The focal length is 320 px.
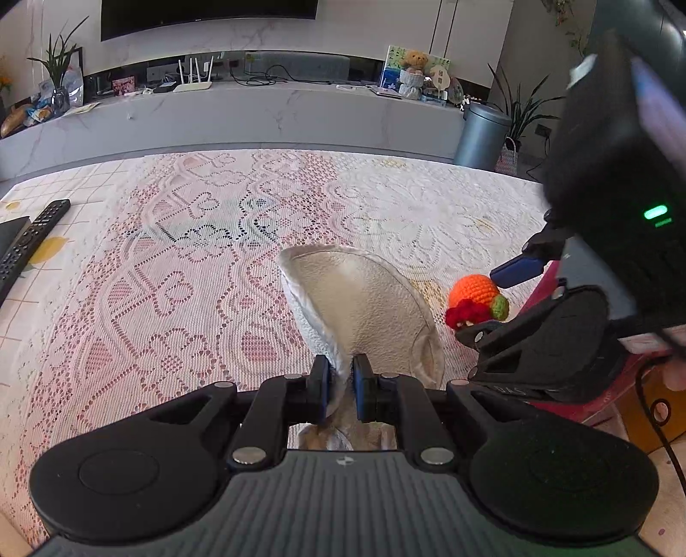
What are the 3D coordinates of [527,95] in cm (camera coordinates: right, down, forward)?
(128.1, -133.7, 167.1)

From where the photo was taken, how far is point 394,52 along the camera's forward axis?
143.5 cm

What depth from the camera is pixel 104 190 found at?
1.140 feet

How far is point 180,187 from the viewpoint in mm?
364

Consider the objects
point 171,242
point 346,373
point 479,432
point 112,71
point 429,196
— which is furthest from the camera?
point 112,71

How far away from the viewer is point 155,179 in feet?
1.217

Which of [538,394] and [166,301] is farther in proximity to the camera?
[166,301]

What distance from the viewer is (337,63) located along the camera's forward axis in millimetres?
1490

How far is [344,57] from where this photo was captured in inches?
57.72

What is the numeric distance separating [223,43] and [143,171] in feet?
4.802

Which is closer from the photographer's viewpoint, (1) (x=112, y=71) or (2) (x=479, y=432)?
(2) (x=479, y=432)

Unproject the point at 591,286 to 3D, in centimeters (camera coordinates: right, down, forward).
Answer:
(10.2, 0.0, 10.3)

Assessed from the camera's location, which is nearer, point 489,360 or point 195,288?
point 489,360

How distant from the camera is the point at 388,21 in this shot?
1.300m

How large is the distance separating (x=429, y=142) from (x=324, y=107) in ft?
2.046

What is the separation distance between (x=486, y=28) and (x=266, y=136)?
1.510 m

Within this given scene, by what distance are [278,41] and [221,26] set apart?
1.093ft

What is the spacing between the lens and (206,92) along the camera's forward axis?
124.8 centimetres

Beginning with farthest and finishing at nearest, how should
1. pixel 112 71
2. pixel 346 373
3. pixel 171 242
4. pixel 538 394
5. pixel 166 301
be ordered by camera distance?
pixel 112 71, pixel 171 242, pixel 166 301, pixel 346 373, pixel 538 394

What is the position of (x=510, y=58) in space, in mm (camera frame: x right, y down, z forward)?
(1080, -1481, 1477)

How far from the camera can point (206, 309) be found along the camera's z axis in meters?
0.242

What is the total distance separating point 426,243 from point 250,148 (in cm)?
142.8

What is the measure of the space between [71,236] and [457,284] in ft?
1.386
